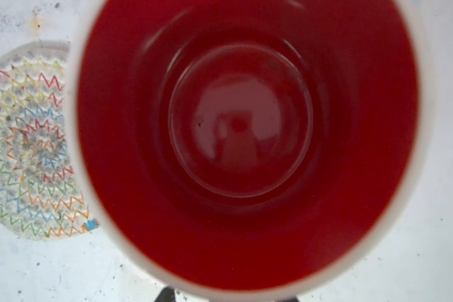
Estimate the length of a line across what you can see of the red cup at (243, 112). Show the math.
True size: about 8.1 cm
Edge pixels: (66, 112), (429, 112)
Size in pixels = 429 - 66 = 363 px
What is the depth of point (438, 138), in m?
0.139
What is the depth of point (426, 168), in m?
0.140
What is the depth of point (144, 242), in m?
0.066
